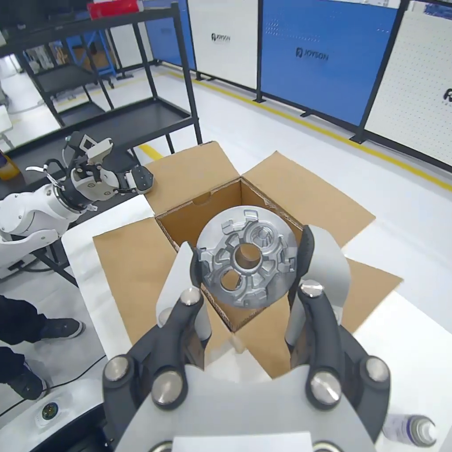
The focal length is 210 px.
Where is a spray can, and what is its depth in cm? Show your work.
Pixel: (411, 429)
Endpoints: (407, 444), (413, 414)
Span in the image = sqrt((413 - 407)^2 + (444 - 414)^2) = 31 px
Real span: about 4.4 cm
Depth = focal length * real span / span in the image = 210 * 4.4 / 31 = 29.8 cm
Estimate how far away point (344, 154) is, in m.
2.055
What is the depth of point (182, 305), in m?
0.088
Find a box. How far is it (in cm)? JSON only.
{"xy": [197, 182], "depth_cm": 50.2}
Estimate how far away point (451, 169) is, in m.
1.805
